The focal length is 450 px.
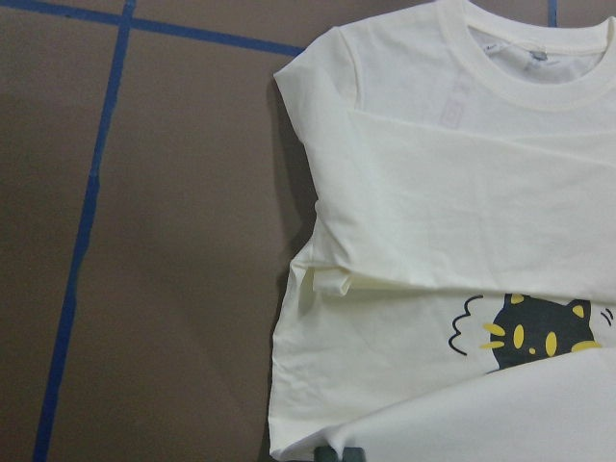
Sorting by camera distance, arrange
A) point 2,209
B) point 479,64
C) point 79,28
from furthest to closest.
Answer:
point 479,64 > point 79,28 > point 2,209

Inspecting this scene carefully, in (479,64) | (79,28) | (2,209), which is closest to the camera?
(2,209)

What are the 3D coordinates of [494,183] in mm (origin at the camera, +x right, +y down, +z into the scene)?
(167, -45, 403)

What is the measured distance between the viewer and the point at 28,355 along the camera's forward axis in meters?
0.334

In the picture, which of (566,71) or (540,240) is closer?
(540,240)

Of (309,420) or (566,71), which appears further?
(566,71)

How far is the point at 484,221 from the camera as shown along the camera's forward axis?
0.396 metres

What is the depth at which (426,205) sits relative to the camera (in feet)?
1.287

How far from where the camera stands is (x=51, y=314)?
0.341m

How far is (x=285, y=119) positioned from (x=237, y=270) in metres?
0.138

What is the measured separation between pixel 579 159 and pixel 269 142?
29.0cm

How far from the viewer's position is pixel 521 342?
38.2cm

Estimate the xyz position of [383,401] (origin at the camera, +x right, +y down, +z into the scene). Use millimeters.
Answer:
(60, 135, 360)

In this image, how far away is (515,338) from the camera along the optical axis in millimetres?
382

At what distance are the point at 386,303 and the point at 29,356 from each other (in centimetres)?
27.9

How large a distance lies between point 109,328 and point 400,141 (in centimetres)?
28.7

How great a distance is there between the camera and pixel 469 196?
398 millimetres

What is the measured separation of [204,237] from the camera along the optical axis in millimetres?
365

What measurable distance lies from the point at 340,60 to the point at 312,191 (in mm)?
123

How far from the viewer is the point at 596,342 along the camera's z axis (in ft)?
1.284

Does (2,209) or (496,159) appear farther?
(496,159)

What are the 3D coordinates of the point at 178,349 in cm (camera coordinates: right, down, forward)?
(-10.1, 9.1, 34.9)

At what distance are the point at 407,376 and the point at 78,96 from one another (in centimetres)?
35.5
